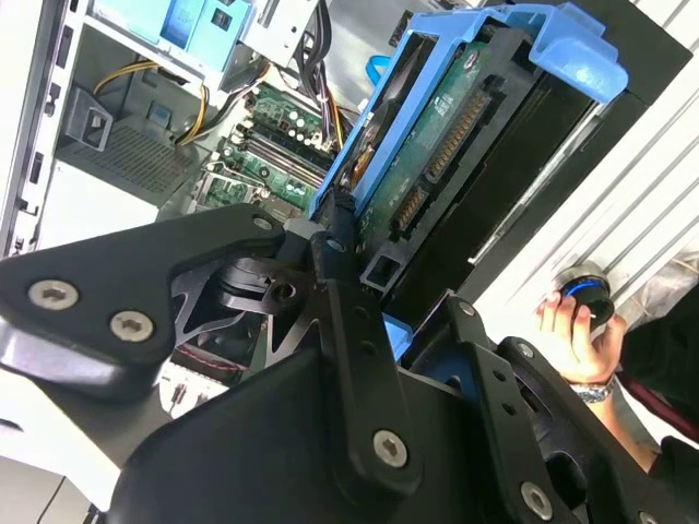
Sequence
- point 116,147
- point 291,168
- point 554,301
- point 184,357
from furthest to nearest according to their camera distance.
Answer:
point 554,301
point 291,168
point 184,357
point 116,147

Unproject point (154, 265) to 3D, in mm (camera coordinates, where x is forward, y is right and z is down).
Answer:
(81, -36, 1)

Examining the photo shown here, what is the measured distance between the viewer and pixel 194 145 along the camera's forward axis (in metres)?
0.458

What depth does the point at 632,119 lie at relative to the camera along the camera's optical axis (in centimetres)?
28.5

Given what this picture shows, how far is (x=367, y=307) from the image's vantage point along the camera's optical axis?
0.094m

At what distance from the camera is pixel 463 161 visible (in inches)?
4.99

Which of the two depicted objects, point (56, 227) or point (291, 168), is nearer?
point (56, 227)

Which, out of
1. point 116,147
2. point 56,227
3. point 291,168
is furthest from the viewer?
point 291,168

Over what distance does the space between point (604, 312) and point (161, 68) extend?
0.562m

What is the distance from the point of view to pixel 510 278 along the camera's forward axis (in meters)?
0.555

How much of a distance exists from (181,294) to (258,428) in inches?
1.56

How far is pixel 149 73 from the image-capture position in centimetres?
42.7

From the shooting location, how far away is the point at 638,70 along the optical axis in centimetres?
27.1

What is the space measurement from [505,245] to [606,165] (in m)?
0.243

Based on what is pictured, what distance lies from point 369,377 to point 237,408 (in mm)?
23

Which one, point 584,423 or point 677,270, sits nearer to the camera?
point 584,423

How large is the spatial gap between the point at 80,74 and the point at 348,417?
0.333 m

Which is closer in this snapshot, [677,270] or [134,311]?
[134,311]

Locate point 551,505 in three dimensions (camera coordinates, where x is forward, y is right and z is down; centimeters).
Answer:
(6.7, 3.2, 3.9)

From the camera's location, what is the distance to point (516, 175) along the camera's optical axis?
0.127 metres

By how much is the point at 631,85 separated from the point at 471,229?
22.6 cm

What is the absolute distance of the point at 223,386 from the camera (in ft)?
1.355

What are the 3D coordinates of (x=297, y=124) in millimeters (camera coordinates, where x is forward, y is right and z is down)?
(436, -50, -136)
